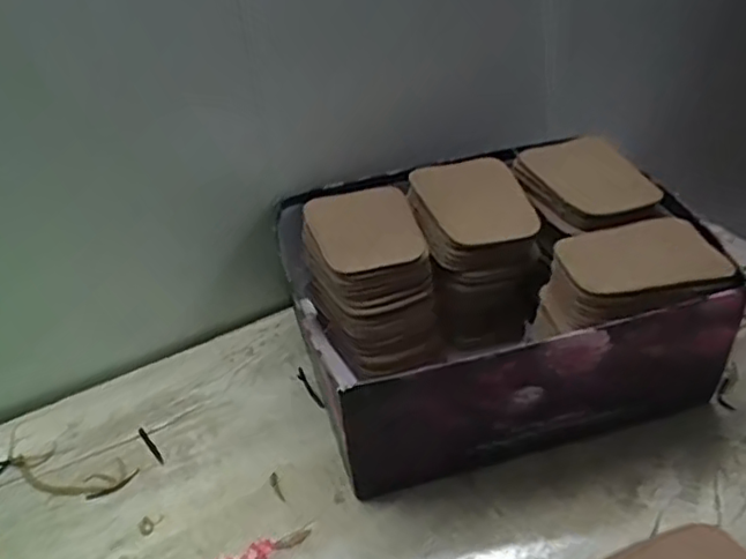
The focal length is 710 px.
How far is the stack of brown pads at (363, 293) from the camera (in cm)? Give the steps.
Opposite edges: (354, 192), (387, 375)
Physical span ~ 16.1 cm
Span in pixels = sqrt((387 - 354)**2 + (375 - 192)**2) = 186 px
Depth = focal length * physical span / span in pixels = 710 * 16.1 / 186 = 61.5 cm
